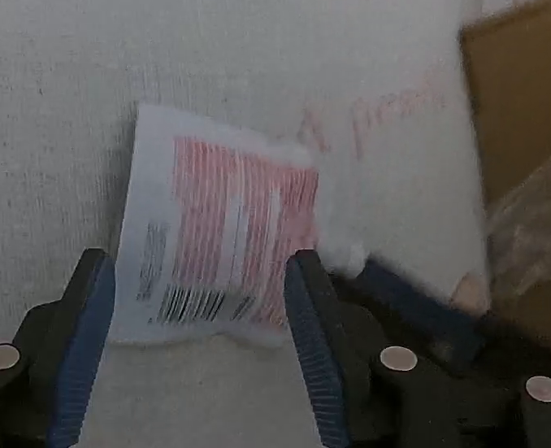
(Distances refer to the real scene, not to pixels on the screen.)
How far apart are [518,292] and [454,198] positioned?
77 mm

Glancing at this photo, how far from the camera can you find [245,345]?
0.178 m

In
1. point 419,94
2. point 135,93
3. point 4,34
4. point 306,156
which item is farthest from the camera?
point 419,94

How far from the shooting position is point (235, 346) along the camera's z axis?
17.5cm

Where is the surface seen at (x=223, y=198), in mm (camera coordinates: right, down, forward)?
(-17, -8, 162)

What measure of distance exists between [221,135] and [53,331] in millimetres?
99

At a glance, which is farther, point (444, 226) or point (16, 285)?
point (444, 226)

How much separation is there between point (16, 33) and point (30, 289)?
2.93 inches

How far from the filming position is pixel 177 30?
157 mm

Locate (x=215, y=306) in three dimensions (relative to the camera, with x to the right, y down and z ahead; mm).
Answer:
(-19, 28, 165)

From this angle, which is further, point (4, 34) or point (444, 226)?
point (444, 226)

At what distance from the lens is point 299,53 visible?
0.194 m

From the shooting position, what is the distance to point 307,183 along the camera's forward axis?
0.190m

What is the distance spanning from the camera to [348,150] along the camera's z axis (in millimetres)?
213

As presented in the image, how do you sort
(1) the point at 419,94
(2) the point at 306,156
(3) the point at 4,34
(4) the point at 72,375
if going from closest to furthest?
(4) the point at 72,375 → (3) the point at 4,34 → (2) the point at 306,156 → (1) the point at 419,94

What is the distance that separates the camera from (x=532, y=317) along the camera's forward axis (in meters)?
0.279

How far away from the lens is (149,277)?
0.484 feet

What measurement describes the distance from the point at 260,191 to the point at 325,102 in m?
0.057

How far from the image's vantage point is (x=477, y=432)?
7.4 cm

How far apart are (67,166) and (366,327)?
0.094 m

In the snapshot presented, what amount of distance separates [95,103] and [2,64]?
3.1 centimetres

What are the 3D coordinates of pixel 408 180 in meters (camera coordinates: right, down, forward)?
(0.066, -0.020, 0.242)

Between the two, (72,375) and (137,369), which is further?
(137,369)
